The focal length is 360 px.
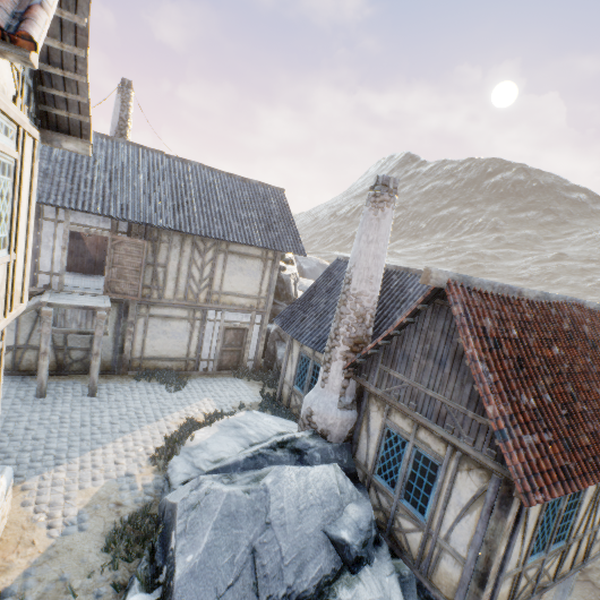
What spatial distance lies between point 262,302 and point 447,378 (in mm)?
10501

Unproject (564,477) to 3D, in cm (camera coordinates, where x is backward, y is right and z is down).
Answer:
(-591, 436, 293)

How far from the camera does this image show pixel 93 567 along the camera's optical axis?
610 cm

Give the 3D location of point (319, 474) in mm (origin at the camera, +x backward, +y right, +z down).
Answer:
(-7687, 423, 3762)

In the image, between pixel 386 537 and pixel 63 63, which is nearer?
pixel 63 63

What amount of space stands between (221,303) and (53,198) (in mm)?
6768

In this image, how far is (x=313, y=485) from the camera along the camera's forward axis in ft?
24.3

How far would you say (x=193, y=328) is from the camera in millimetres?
14949

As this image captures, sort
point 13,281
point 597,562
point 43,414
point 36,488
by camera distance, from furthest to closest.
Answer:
point 597,562 > point 43,414 > point 36,488 > point 13,281

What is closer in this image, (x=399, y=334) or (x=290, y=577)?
(x=290, y=577)

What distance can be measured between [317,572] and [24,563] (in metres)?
4.95

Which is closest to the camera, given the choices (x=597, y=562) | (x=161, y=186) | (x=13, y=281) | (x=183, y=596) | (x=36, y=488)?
(x=183, y=596)

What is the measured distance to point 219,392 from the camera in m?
14.1

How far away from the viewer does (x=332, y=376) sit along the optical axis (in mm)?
9288

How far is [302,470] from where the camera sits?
24.6ft

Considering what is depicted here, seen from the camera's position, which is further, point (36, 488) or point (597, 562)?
point (597, 562)

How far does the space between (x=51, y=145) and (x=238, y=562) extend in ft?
25.8

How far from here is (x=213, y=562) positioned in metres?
5.52

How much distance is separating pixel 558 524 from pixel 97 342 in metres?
12.8

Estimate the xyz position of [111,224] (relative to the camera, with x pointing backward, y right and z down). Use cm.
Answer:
(-1272, -658, -262)

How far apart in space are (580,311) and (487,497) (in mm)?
6102

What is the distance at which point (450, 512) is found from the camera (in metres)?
6.77

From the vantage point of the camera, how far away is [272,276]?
53.3 feet
